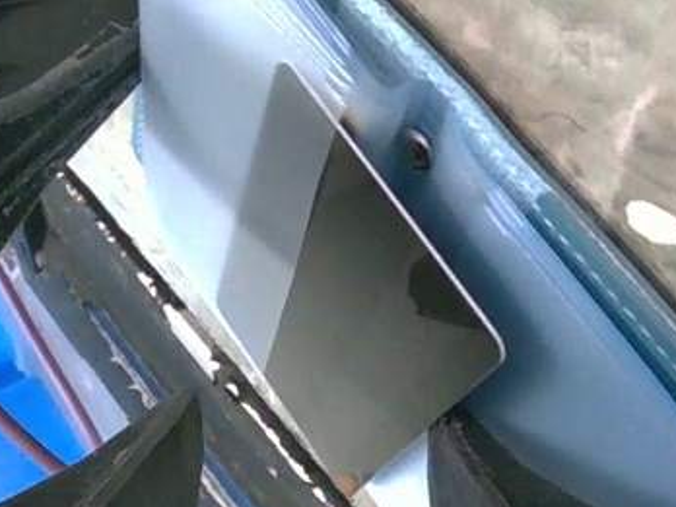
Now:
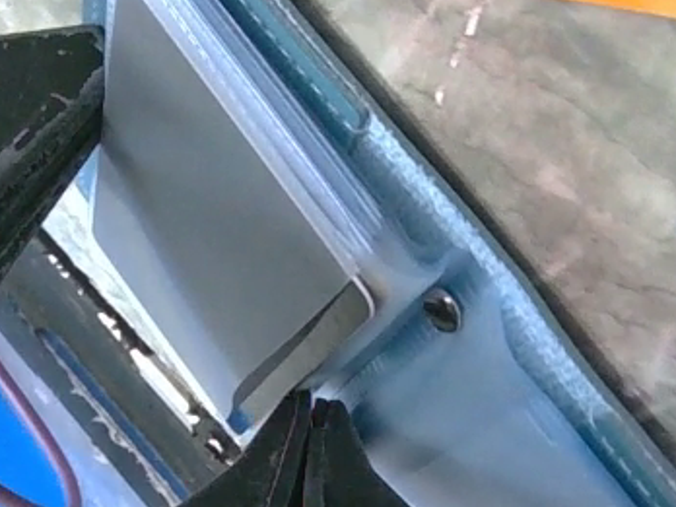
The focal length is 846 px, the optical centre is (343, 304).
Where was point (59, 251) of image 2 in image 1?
[107, 216]
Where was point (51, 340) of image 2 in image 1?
[96, 313]
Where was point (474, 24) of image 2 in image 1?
out of view
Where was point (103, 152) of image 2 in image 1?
[143, 82]
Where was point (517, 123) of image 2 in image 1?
out of view
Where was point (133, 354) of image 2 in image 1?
[165, 309]
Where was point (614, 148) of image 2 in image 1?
out of view
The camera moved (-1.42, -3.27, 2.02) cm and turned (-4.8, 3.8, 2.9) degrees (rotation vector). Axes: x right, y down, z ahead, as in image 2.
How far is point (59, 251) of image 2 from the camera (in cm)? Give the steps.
Same point in image 1: (107, 216)
Lens distortion: small
Corrected for the turn = (107, 216) rotated by (4.8, -3.8, -2.9) degrees = (36, 155)
Parallax in y = 155 - 251 = -96 px
Pixels from centre = 155 - 304 = -149 px
Depth = (focal length * move down - pixels from centre * move ahead) / parallax = (846 * (-3.27) - (-149) * 2.02) / (-96) = (-2766.42 - (-300.98)) / (-96) = -2465.44 / (-96) = 25.7 cm
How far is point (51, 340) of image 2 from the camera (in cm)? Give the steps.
Same point in image 1: (96, 313)
Lens distortion: small
Corrected for the turn = (96, 313) rotated by (4.8, -3.8, -2.9) degrees = (32, 256)
Parallax in y = 256 - 340 = -84 px
Pixels from centre = 256 - 304 = -48 px
Depth = (focal length * move down - pixels from centre * move ahead) / parallax = (846 * (-3.27) - (-48) * 2.02) / (-84) = (-2766.42 - (-96.96)) / (-84) = -2669.46 / (-84) = 31.8 cm
